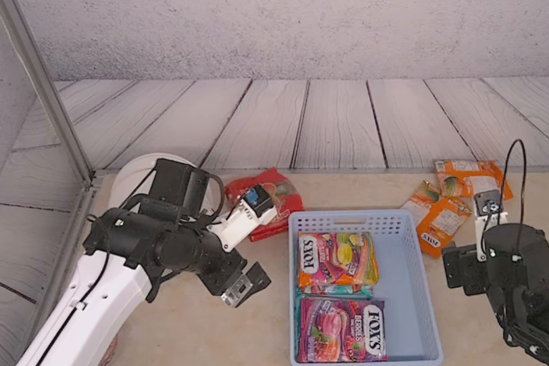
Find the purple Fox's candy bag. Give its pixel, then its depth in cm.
(330, 331), 88.3 cm
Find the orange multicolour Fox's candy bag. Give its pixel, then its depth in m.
(328, 262), 1.017 m
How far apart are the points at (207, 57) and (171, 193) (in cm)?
54.1
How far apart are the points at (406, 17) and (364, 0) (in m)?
0.088
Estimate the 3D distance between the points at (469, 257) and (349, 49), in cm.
52.1
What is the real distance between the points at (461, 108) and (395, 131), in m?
0.153
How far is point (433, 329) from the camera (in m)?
0.879
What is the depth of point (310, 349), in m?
0.867
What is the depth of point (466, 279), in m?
0.710
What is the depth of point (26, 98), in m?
1.033
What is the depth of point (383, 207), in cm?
118.6
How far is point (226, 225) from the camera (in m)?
0.667
